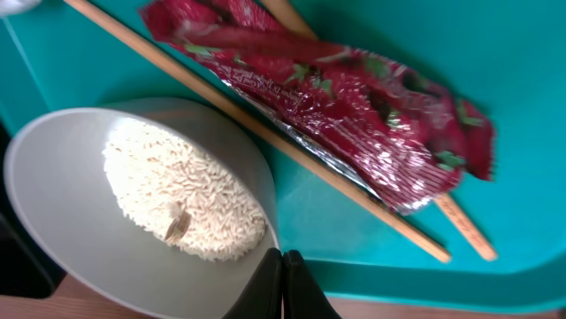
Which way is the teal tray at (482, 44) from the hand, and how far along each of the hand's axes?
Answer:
7.4 cm right, then 6.4 cm up, then 4.3 cm forward
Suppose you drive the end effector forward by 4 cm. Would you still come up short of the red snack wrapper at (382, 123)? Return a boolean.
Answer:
False
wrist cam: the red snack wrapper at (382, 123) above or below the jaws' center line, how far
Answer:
3.9 cm up
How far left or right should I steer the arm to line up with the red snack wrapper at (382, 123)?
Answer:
3.6 cm right
